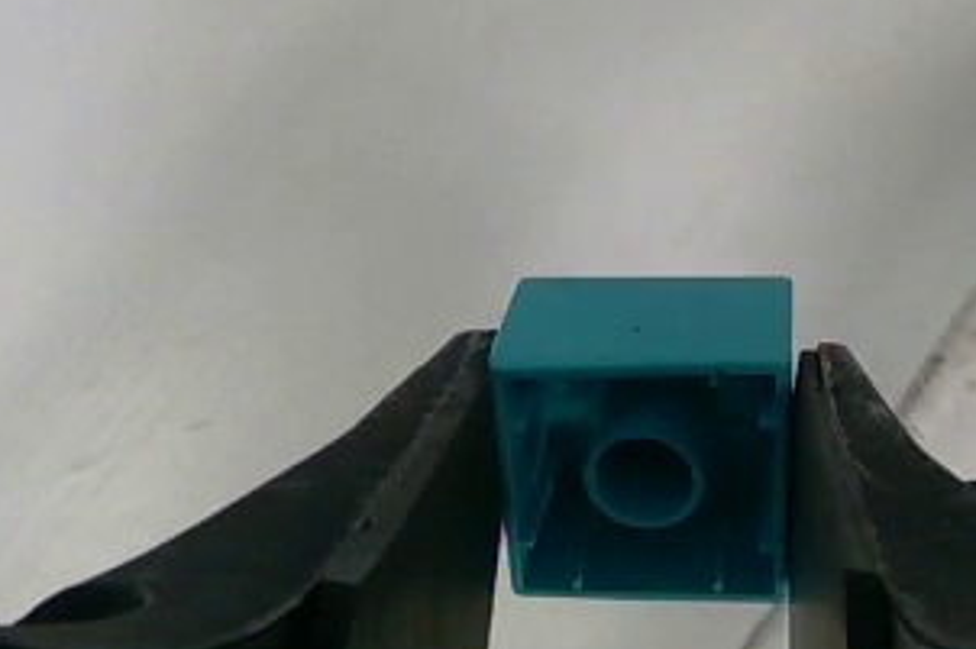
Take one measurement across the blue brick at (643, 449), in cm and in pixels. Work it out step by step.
Physical size ≈ 3.5 cm
Edges: (643, 279), (643, 595)
Apparent size = 595 − 279 = 316 px
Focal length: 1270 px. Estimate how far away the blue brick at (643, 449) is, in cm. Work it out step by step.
Depth = focal length × physical size / apparent size = 1270 × 3.5 / 316 = 14.1 cm
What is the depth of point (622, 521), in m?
0.13
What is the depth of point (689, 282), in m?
0.14
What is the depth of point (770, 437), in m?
0.13
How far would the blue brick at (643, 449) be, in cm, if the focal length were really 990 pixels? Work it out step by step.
Depth = focal length × physical size / apparent size = 990 × 3.5 / 316 = 11.0 cm
